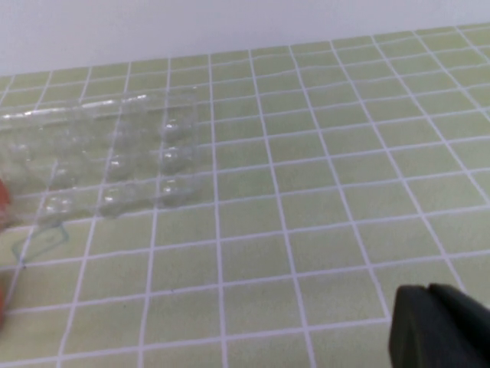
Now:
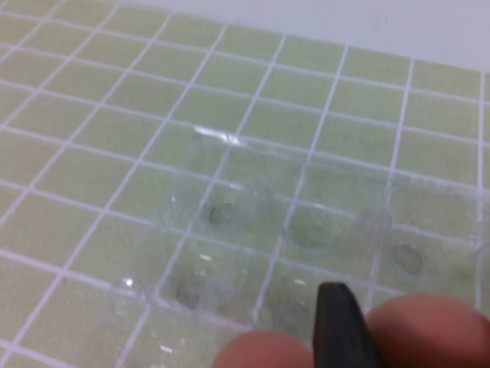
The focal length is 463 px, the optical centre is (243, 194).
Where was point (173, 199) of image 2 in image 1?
out of view
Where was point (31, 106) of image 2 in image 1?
out of view
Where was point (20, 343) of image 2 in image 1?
out of view
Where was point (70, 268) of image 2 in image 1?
out of view
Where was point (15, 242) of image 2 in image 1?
out of view
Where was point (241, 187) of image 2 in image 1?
out of view
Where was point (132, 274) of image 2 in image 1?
out of view
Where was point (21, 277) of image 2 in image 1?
out of view
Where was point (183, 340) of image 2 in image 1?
out of view
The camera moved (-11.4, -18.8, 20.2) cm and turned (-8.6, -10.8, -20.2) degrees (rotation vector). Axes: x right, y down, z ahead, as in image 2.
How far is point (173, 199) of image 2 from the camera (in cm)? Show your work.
In image 1: out of view, so can't triangulate
Depth ≈ 26.0 cm
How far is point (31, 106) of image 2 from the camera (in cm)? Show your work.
In image 1: out of view, so can't triangulate
Depth ≈ 30.3 cm
